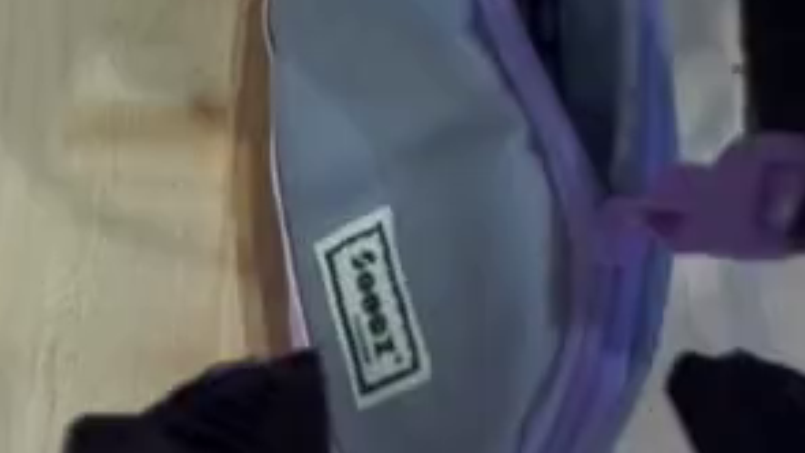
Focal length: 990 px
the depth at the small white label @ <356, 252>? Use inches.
Roughly 8.6 in.

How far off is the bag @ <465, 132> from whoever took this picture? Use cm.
Roughly 19.8 cm.

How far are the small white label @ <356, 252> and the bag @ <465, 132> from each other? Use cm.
Roughly 3.7 cm.

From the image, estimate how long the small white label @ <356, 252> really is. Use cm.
Roughly 4.0 cm.

